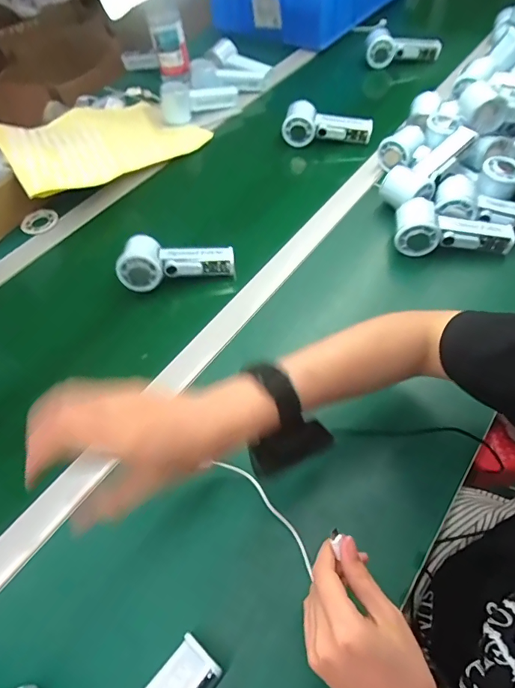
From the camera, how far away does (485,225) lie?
1.911 ft

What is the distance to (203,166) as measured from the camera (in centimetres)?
103.8

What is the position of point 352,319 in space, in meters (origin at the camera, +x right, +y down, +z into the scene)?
(0.135, -0.035, 0.608)

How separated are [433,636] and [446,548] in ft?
0.314

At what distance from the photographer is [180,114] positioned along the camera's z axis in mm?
854

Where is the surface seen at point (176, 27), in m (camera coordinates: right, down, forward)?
(-0.166, -0.647, 0.870)

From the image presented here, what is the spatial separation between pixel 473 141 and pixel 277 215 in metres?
0.501

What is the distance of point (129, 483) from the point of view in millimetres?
279

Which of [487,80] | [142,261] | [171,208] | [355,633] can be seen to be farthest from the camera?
[171,208]

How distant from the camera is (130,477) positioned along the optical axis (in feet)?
0.916

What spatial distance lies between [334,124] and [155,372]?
54.0 cm

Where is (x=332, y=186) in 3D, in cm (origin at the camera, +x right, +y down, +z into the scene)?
(15.2, -31.7, 86.0)

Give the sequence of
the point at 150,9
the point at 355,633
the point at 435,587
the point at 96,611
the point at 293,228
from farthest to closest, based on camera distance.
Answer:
1. the point at 293,228
2. the point at 150,9
3. the point at 435,587
4. the point at 96,611
5. the point at 355,633

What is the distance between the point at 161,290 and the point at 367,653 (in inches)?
18.86

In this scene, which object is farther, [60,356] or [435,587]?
[60,356]

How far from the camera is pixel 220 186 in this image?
1.060 meters

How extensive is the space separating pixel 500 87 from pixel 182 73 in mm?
624

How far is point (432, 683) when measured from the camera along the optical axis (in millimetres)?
267

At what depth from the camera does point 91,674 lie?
36.9 centimetres

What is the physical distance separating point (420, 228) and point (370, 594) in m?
0.440

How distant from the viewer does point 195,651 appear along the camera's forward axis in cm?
33.4

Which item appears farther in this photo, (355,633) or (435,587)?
(435,587)

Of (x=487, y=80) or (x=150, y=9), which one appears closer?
(x=487, y=80)
